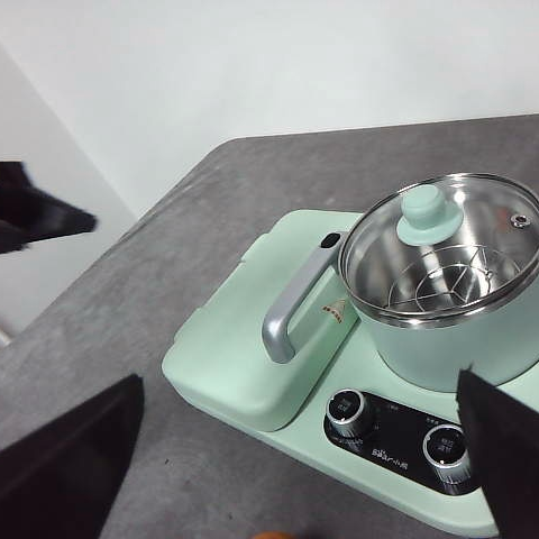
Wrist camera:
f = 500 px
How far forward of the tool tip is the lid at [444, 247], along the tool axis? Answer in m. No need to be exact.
0.24 meters.
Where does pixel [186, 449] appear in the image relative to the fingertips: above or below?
Below.
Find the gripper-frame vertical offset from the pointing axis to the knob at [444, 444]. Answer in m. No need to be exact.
Down 0.16 meters.
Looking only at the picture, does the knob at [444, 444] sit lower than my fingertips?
Yep.
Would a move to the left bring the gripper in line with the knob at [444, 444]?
Nope.
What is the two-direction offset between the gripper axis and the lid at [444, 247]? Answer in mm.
Right 104 millimeters and down 47 millimeters.
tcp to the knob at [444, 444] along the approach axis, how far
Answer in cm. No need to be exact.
17 centimeters.
